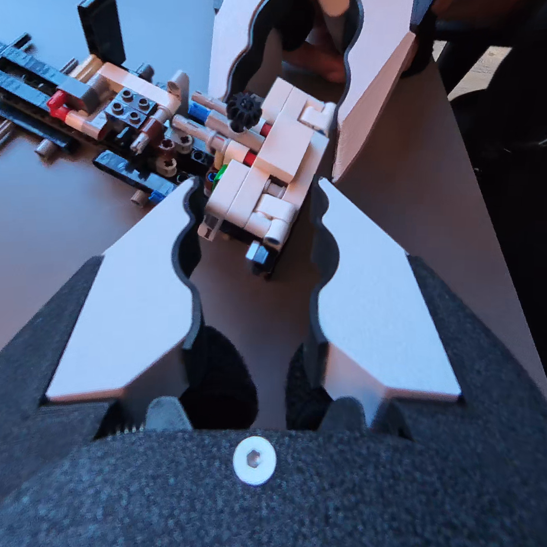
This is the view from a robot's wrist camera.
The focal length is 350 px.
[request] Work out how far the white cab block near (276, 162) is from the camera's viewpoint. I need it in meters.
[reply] Approximately 0.129 m.
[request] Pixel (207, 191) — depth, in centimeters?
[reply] Approximately 15.5 cm.
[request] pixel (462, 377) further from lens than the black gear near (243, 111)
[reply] Nope.
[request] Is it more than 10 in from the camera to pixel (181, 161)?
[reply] Nope.
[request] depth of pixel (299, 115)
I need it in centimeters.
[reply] Approximately 14.0 cm.
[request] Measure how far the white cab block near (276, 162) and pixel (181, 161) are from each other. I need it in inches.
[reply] Approximately 2.4 in.
